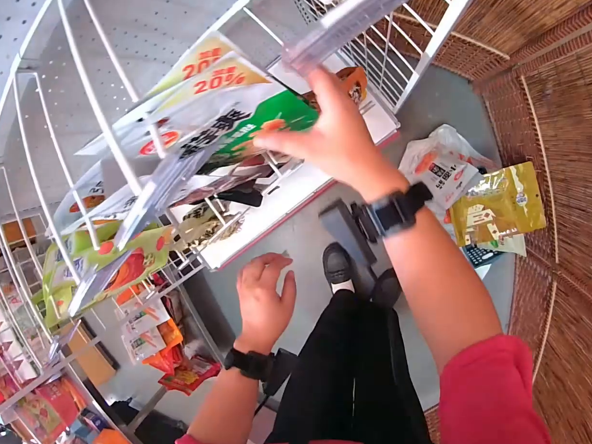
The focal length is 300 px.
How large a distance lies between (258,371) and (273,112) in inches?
12.31

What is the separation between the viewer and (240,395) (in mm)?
325

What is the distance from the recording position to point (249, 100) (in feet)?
0.673

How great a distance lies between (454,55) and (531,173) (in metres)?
0.355

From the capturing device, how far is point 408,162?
31.84 inches

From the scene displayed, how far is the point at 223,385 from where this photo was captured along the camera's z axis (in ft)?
1.053

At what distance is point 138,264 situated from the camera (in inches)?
15.69

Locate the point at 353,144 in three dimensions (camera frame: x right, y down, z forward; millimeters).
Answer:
(49, -67, 246)

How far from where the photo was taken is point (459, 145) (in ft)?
2.515

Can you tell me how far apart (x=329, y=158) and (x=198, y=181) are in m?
0.130

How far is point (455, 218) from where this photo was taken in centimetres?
71.1

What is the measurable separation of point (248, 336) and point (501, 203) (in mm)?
671

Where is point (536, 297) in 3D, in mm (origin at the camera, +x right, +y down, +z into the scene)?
(698, 237, 632)

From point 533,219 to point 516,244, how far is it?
0.090m

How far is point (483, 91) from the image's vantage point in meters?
0.660

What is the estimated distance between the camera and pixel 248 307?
371 millimetres

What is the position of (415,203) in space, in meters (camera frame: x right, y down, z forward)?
(0.104, -0.016, 0.244)
